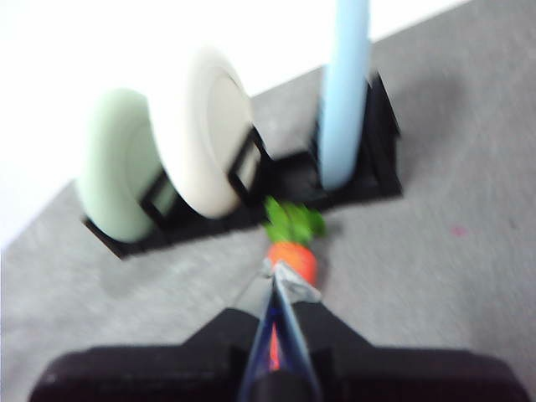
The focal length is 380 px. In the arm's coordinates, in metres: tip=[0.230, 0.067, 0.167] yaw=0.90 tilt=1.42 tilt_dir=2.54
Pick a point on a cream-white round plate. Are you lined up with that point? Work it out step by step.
Cream-white round plate: at (202, 116)
Going straight down, the gripper lands: below the image
Gap right in the image ≈ -0.078 m
Gap up in the image ≈ 0.265 m
Image right, in the arm's axes = (cos(yaw), sin(yaw)) = (cos(0.90), sin(0.90)) = (0.622, 0.783)
Image up, in the arm's axes = (-sin(yaw), cos(yaw)) = (-0.783, 0.622)
Move = gap right × image right + gap up × image up = -0.078 × (0.622, 0.783) + 0.265 × (-0.783, 0.622) = (-0.256, 0.104) m
New position = tip + move = (0.230, 0.067) + (-0.256, 0.104) = (-0.026, 0.171) m
Distance to move = √((-0.256)² + 0.104²) = 0.276 m
Lined up (within 0.02 m)? 0.276 ≥ 0.02, so no
